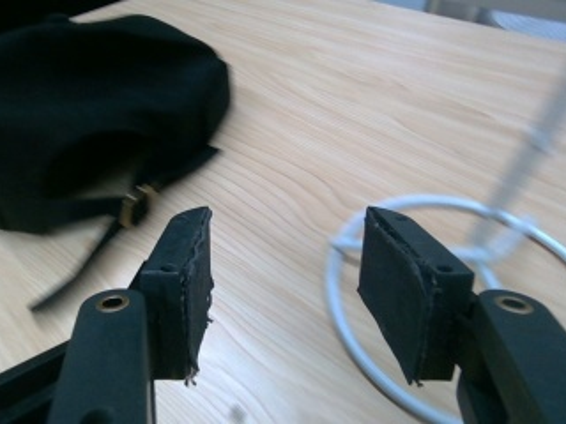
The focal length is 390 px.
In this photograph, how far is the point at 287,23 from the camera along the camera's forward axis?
1.491 feet

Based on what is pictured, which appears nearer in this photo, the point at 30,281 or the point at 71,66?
the point at 30,281

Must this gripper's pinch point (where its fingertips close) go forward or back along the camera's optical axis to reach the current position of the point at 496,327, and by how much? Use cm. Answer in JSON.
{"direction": "back", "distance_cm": 5.0}

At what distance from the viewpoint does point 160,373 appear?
73mm

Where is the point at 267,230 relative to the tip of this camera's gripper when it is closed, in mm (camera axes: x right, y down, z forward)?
(-9, 4, 113)

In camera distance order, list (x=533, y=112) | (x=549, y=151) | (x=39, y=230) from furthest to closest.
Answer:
1. (x=533, y=112)
2. (x=549, y=151)
3. (x=39, y=230)

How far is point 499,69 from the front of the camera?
0.371m

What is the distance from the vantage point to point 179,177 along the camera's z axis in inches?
10.12

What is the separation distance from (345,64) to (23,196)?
30.0cm

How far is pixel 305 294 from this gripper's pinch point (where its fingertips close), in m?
0.092

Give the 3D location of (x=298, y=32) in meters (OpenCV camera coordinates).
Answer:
(0.016, -0.202, 0.434)

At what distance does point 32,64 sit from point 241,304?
194mm

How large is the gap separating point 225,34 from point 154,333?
0.427 metres

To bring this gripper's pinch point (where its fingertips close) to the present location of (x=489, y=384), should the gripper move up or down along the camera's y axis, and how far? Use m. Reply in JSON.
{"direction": "down", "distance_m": 0.022}

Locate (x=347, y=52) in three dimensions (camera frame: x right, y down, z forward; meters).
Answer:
(0.065, -0.164, 0.399)

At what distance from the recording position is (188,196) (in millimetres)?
245

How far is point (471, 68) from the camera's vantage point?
373mm

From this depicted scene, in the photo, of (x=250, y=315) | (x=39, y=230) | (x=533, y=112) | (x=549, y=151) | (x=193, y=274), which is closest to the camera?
(x=193, y=274)

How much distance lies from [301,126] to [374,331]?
173 millimetres

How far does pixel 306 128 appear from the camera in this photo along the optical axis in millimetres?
301

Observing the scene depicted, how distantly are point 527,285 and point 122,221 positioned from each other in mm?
220

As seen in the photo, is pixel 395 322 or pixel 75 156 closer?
pixel 395 322

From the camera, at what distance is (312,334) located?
182 mm

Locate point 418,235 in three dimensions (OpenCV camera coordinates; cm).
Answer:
(2.9, 0.5, 8.7)

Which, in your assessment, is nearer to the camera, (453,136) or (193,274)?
(193,274)

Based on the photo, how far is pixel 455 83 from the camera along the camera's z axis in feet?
1.151

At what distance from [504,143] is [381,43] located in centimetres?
18.8
